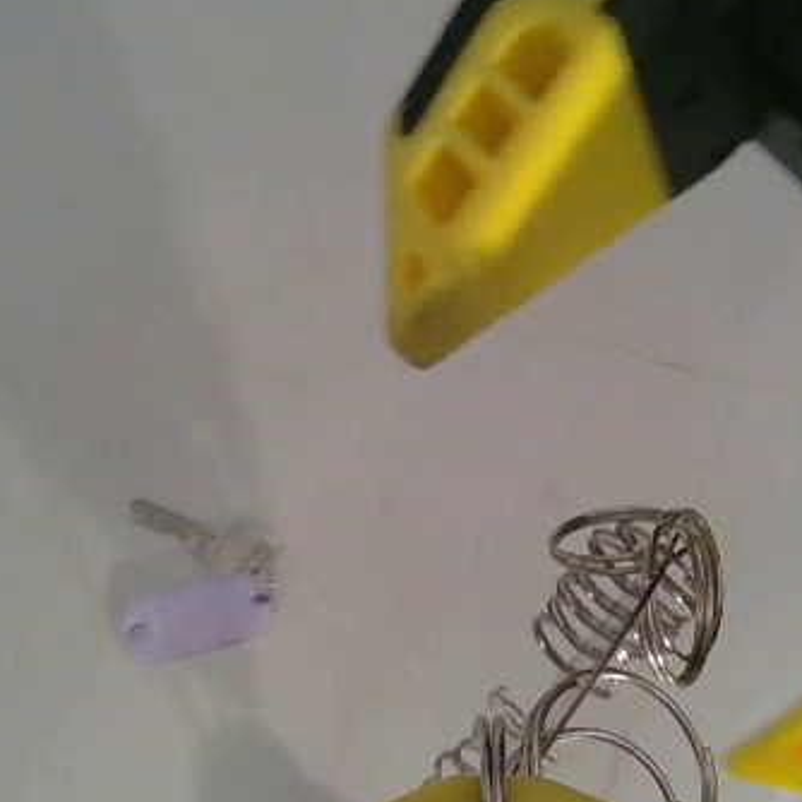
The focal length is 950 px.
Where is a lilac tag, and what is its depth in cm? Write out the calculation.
Location: (217, 611)
Opposite edges: (123, 641), (270, 595)
Span in the image = √((270 - 123)² + (641 - 595)²) = 154 px
Physical span ≈ 4.8 cm
Depth = focal length × physical span / span in the image = 950 × 4.8 / 154 = 29.6 cm
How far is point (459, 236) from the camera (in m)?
0.149
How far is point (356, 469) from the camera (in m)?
0.332
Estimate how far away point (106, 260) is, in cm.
35.3
